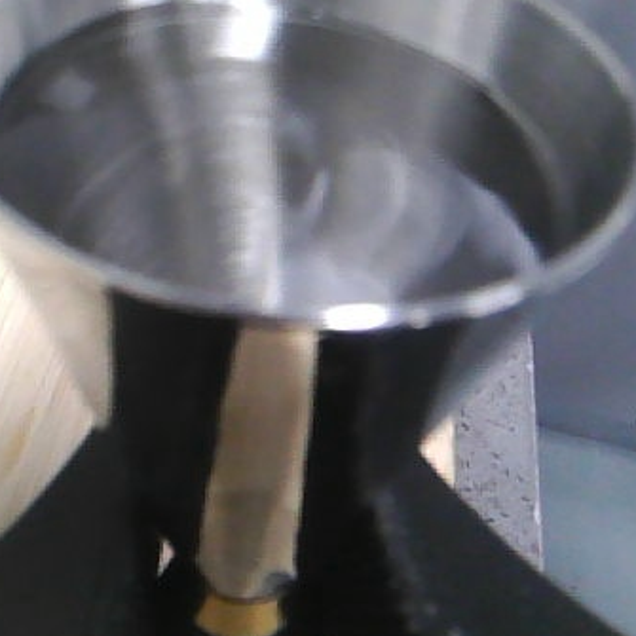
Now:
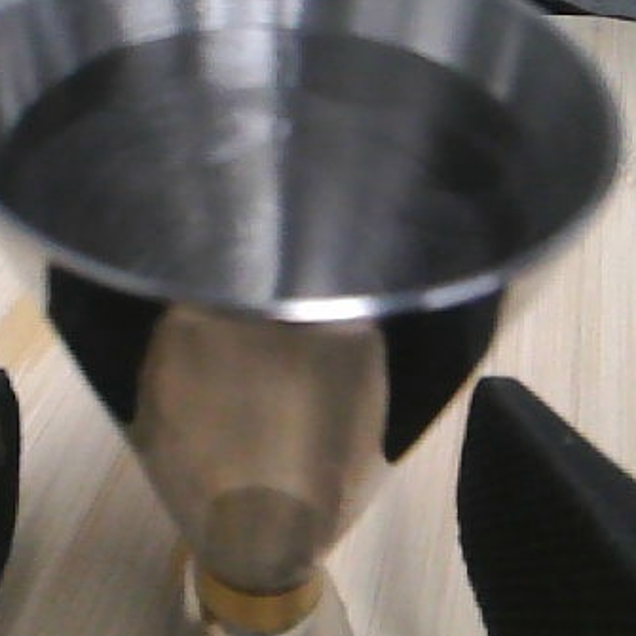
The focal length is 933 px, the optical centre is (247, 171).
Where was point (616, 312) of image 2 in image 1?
out of view
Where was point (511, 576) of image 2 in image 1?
on the gripper
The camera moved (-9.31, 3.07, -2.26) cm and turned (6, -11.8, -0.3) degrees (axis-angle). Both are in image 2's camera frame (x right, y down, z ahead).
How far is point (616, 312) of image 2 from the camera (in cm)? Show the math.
Same point in image 1: out of view, so can't triangulate
Estimated depth ≈ 20.8 cm
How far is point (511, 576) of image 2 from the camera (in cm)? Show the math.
Same point in image 1: it moves with the camera, so can't triangulate
Estimated depth ≈ 9.9 cm
